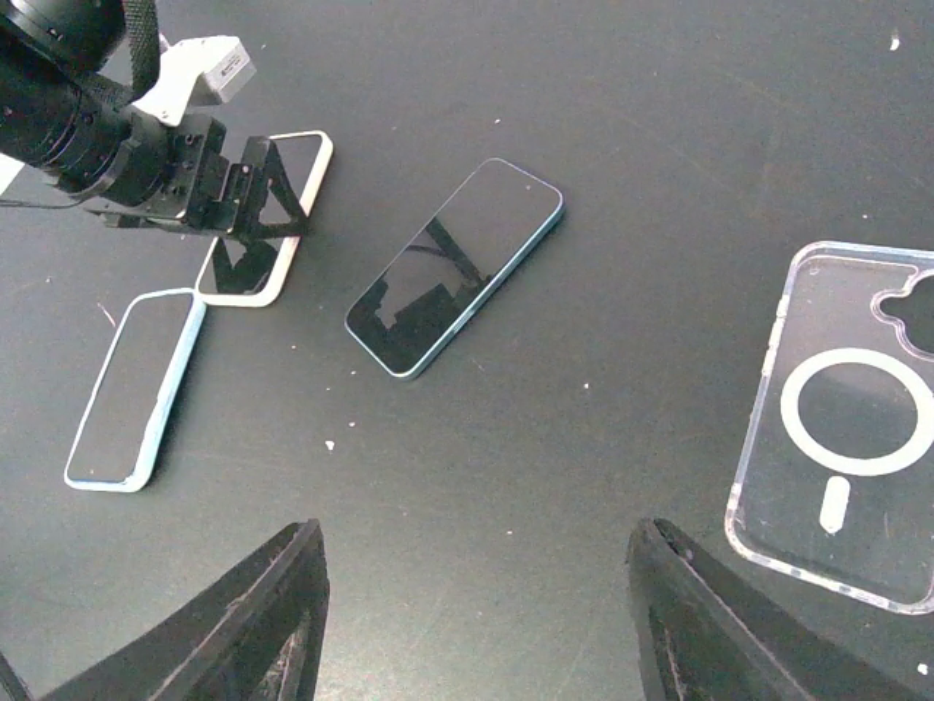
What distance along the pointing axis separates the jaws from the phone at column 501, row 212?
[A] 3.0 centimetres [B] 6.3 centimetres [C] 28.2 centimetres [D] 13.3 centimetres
C

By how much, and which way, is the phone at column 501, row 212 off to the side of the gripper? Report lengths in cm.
1.7 centimetres right

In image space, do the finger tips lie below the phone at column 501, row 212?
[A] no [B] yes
B

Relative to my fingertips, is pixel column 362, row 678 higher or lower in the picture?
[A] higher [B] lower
B

